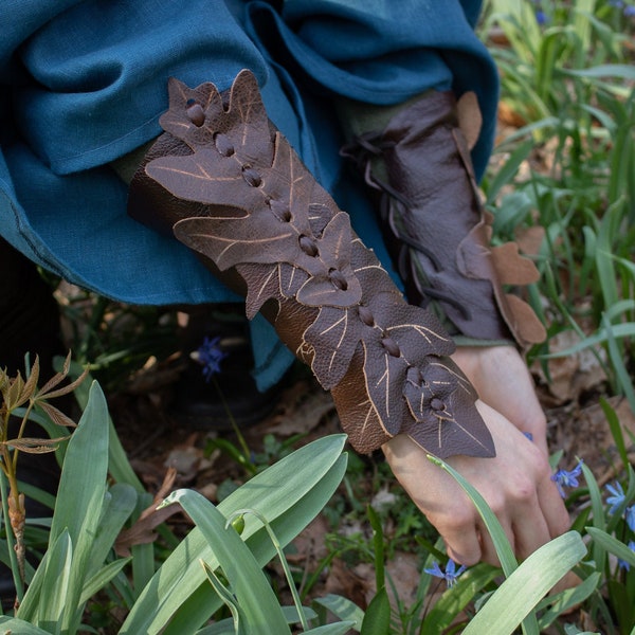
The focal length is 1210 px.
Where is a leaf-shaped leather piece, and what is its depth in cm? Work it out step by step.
Position in the image: (302, 270)
Edges: (171, 83), (479, 454)
Size in pixels = √((479 − 171)² + (454 − 83)²) = 482 px
Actual size ≈ 26.5 cm
Distance from the camera = focal length × actual size / size in pixels = 1210 × 26.5 / 482 = 66.5 cm
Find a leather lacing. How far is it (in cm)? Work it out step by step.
Position in the image: (393, 213)
Edges: (357, 137), (465, 319)
Size in pixels = √((465 − 357)² + (319 − 137)²) = 212 px
Actual size ≈ 13.8 cm
Distance from the camera = focal length × actual size / size in pixels = 1210 × 13.8 / 212 = 78.8 cm
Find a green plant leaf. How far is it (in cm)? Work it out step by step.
Position in the image: (83, 496)
Edges: (68, 630), (95, 382)
Size in pixels = √((95 − 68)² + (630 − 382)²) = 249 px
Actual size ≈ 13.2 cm
Distance from the camera = focal length × actual size / size in pixels = 1210 × 13.2 / 249 = 64.1 cm
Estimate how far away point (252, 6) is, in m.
0.785
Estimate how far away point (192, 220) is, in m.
0.668
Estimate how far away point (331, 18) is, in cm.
79.3
